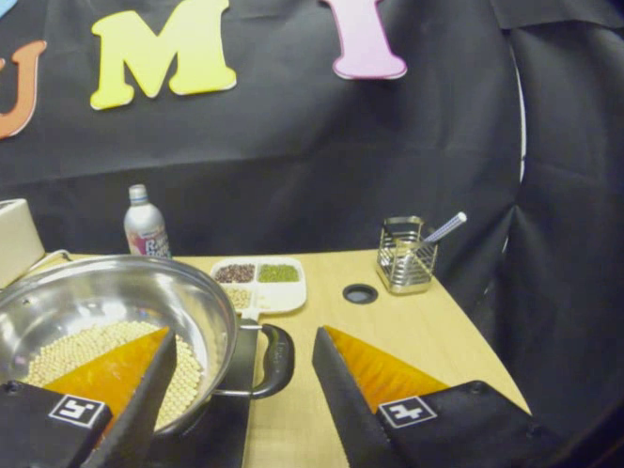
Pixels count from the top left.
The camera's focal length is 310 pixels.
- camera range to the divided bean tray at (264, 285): 0.471 m
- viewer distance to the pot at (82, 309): 0.272 m
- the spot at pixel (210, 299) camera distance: 0.266 m
